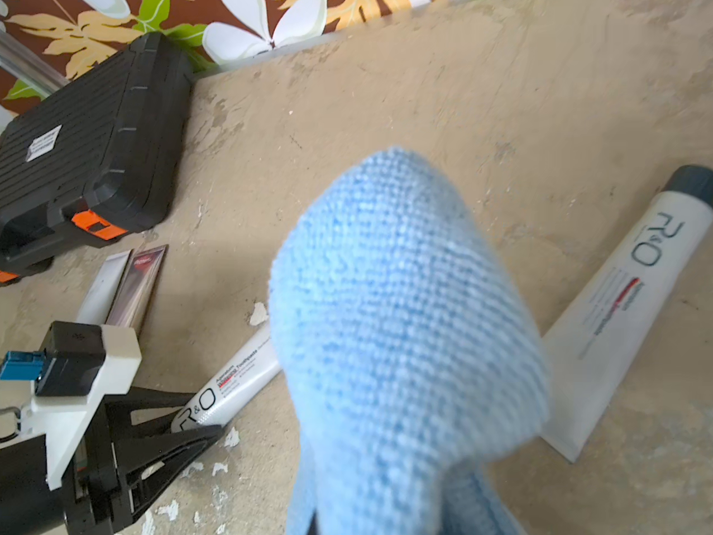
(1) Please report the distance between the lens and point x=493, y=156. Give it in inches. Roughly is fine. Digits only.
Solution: 12
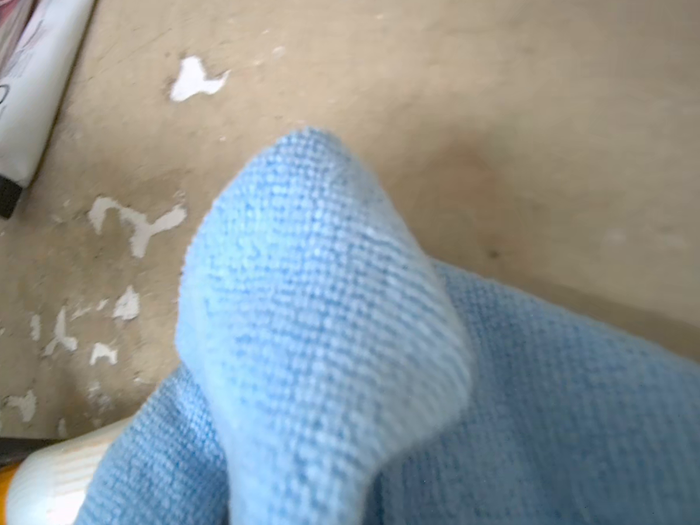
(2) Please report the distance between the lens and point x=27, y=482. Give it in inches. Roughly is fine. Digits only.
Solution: 5
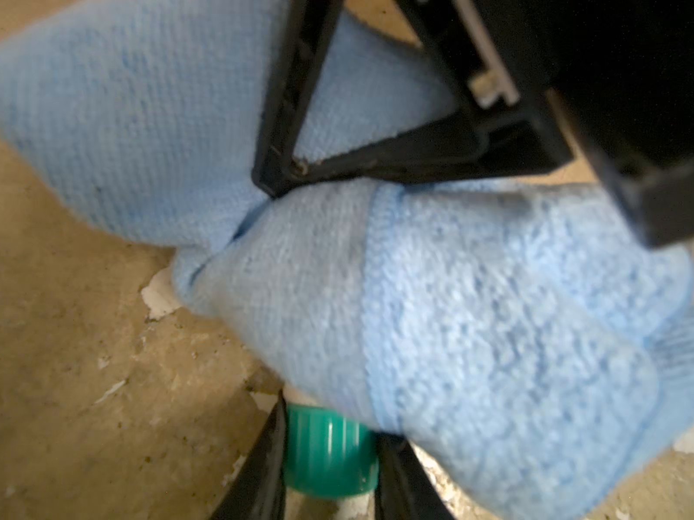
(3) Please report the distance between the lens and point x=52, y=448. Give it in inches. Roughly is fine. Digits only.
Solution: 3
